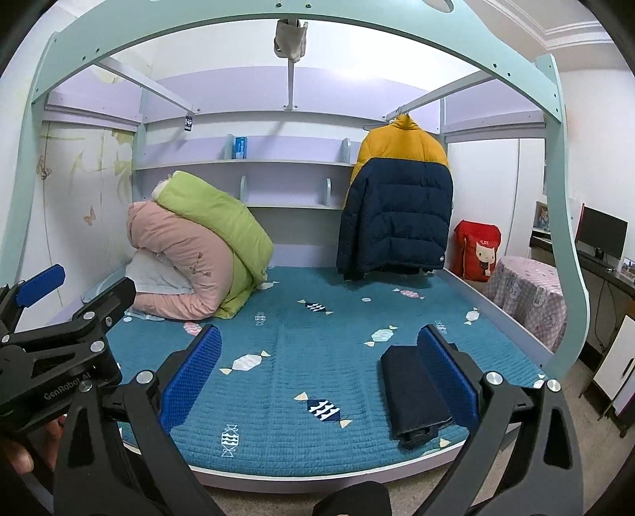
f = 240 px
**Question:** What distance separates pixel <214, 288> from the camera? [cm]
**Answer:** around 84.5 centimetres

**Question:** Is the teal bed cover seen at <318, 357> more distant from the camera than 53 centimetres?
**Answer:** yes

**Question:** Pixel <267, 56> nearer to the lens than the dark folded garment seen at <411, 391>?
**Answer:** no

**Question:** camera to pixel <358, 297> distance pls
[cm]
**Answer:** around 116.3 centimetres

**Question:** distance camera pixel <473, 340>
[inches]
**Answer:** around 31.6 inches

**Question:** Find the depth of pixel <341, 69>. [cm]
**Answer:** around 110.9 centimetres

